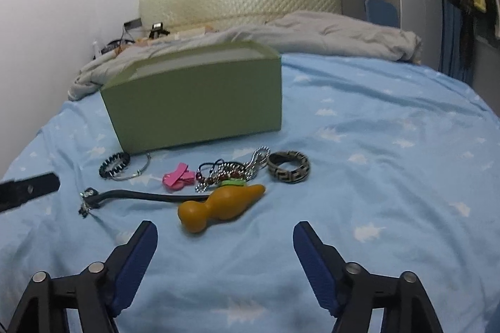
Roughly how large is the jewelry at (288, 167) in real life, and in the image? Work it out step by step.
Actual size ≈ 4.6 cm
Opposite edges: (267, 167), (310, 167)
Size in pixels = 310 - 267 = 43 px
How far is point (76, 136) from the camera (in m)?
0.402
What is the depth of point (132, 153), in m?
0.304
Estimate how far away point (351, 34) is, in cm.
70.8
